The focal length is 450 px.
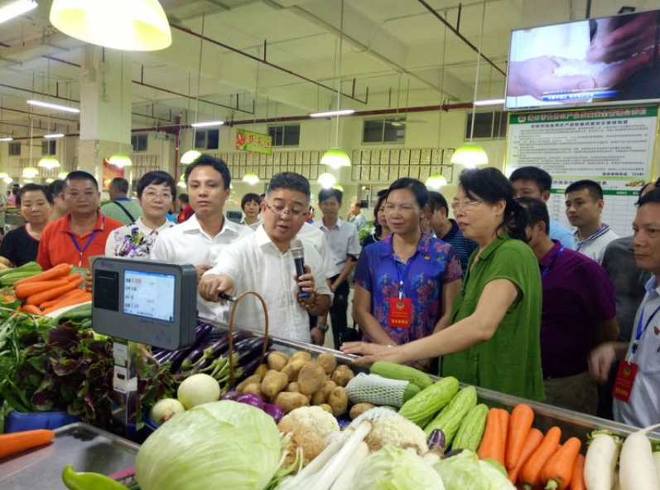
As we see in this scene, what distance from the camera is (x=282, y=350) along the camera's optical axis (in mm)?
1934

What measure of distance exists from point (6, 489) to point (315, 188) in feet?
46.5

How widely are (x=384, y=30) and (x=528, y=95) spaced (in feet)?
17.4

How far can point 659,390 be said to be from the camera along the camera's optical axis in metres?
1.79

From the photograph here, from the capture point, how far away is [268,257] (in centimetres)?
229

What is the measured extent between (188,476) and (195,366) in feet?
2.57

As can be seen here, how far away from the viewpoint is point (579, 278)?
238 cm

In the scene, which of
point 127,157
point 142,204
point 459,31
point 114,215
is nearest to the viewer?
point 142,204

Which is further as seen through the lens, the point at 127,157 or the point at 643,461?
the point at 127,157

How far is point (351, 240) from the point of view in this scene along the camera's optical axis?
5.26 meters

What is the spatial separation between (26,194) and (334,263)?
3.07 m

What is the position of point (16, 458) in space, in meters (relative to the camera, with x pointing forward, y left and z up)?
(1.12, 0.78, -0.53)

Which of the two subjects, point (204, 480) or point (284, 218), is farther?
point (284, 218)

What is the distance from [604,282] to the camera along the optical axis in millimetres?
2387

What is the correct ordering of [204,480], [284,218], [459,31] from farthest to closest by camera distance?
[459,31], [284,218], [204,480]

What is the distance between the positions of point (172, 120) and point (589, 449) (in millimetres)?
17707

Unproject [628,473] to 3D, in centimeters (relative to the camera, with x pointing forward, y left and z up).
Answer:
(108, -72, -55)

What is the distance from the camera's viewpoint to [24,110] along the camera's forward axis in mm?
16719

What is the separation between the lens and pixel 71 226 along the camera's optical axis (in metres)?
3.38

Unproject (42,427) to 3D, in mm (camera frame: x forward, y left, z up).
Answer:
(1301, 833, -528)

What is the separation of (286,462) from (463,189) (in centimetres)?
139

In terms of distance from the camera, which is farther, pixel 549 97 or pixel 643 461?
pixel 549 97

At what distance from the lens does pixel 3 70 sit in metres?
11.8
